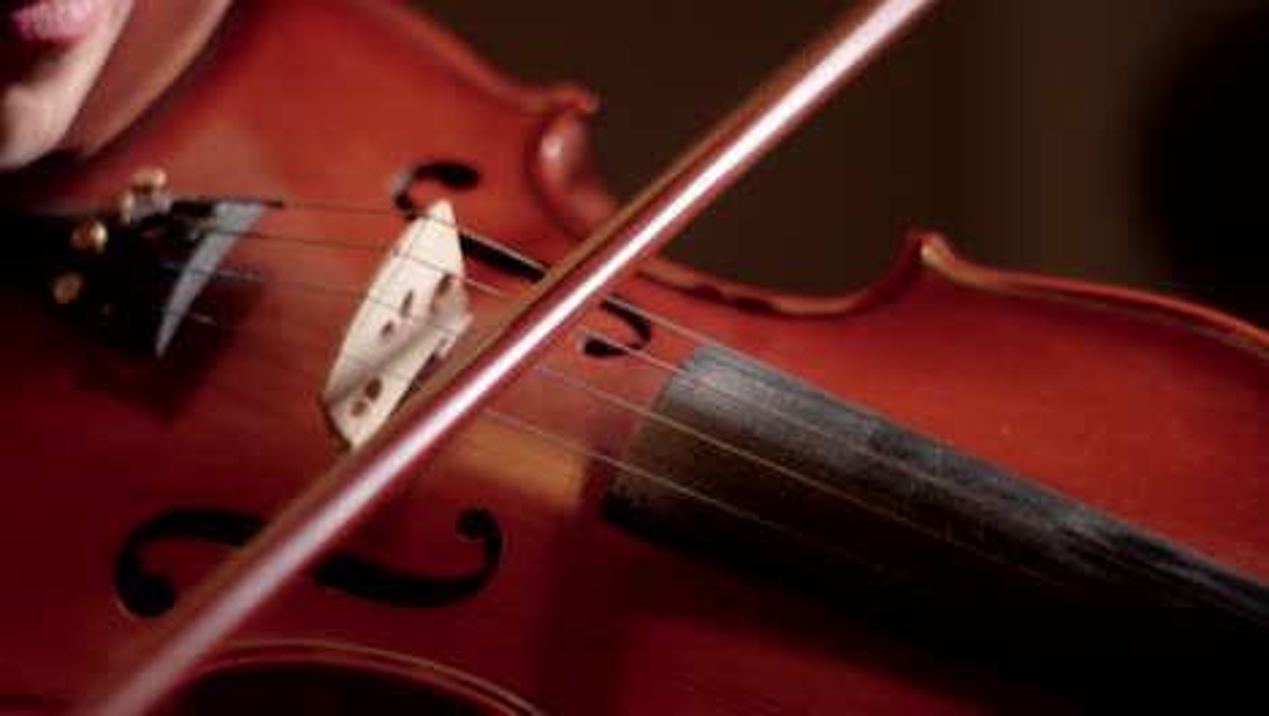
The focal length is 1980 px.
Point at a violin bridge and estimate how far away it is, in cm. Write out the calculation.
Position in the image: (399, 326)
Endpoints: (343, 440), (451, 207)
Apparent size = sqrt((451 - 343)**2 + (440 - 207)**2) = 257 px
Actual size ~ 3.9 cm
Distance = focal length * actual size / apparent size = 1980 * 3.9 / 257 = 30.0 cm
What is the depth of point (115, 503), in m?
0.30
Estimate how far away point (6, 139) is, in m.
0.30
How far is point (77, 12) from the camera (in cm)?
29.2
